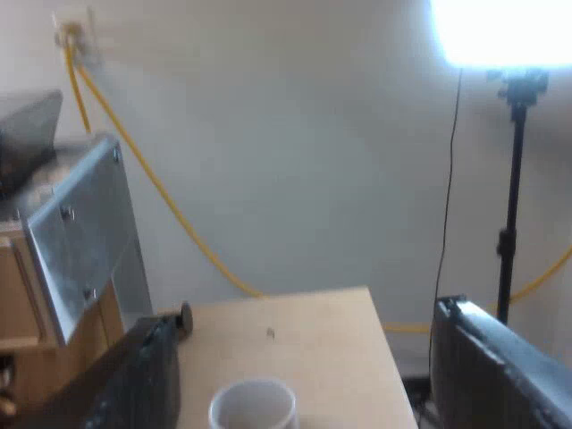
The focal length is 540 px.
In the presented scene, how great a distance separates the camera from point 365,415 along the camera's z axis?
61.9 centimetres

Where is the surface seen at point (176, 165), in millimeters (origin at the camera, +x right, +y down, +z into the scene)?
(-281, -140, 1308)

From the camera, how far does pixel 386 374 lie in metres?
0.68

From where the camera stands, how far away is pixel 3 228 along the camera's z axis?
0.42 m

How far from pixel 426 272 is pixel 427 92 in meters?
0.46

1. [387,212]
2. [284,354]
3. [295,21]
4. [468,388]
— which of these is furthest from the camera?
[387,212]

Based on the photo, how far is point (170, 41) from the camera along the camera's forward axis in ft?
3.98

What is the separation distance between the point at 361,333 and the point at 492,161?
75.9cm

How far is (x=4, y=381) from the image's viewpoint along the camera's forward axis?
51.7cm

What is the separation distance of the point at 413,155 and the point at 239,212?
44.7 centimetres

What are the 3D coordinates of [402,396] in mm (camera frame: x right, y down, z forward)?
(127, 202, 643)

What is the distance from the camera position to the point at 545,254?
4.738 feet

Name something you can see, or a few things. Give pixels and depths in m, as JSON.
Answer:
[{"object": "pale cup", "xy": [253, 404], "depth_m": 0.560}, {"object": "table", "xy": [331, 327], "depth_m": 0.782}]

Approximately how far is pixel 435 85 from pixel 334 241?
0.45 meters

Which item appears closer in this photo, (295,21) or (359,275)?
(295,21)

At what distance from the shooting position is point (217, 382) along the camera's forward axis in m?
0.69

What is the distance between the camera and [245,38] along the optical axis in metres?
1.22

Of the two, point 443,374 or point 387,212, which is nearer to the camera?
point 443,374
